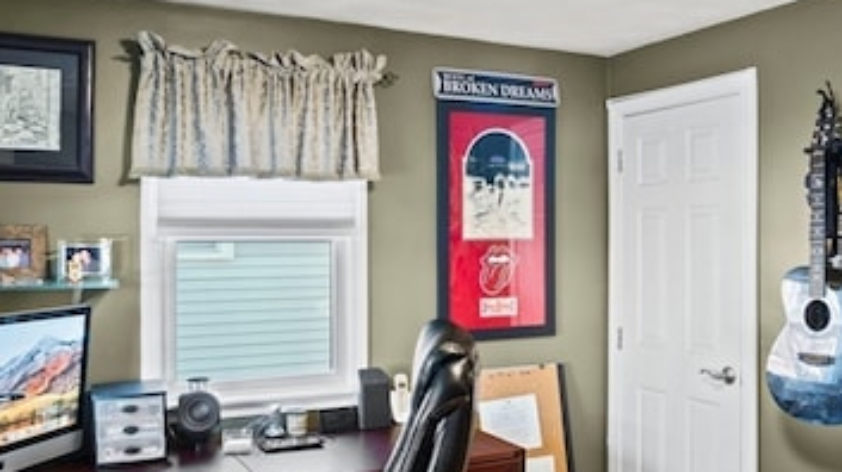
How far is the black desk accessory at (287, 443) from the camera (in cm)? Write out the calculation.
Edge pixels: (257, 445), (325, 441)
Physical size: about 23.1 cm
Size in the image = sqrt((325 - 257)^2 + (445 - 441)^2) = 68 px
Focal length: about 880 px
Distance from the camera = focal length * physical size / size in the image = 880 * 23.1 / 68 = 298.9 cm
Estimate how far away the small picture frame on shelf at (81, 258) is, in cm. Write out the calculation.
Edge pixels: (55, 259), (112, 259)
Physical size: about 18.8 cm
Size in the image = 112 - 55 = 57 px
Distance from the camera = focal length * physical size / size in the image = 880 * 18.8 / 57 = 290.2 cm
